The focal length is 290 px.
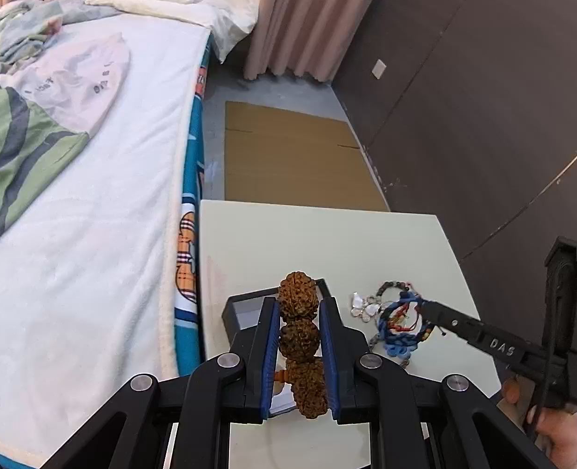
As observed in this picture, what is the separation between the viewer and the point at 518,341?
0.137 meters

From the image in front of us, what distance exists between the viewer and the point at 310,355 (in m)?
0.118

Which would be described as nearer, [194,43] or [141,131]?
[141,131]

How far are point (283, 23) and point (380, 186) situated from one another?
1009 millimetres

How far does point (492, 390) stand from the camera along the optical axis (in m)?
0.330

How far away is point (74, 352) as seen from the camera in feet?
0.700

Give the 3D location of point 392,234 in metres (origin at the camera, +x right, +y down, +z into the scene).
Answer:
(0.171, 0.001, 0.453)

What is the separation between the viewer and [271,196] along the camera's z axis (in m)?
1.033

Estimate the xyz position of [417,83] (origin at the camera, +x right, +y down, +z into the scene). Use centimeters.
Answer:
(54.0, -63.9, 100.2)

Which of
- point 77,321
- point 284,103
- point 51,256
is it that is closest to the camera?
point 77,321

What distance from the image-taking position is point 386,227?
1.503 feet

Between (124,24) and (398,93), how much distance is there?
115.2cm

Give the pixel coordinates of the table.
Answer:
(319, 234)

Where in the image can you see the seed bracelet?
(298, 330)

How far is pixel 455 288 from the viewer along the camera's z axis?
1.415ft

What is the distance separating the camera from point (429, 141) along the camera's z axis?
967mm

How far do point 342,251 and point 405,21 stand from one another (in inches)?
51.18

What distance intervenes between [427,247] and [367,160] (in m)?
0.979

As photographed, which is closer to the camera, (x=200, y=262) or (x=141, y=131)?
(x=200, y=262)
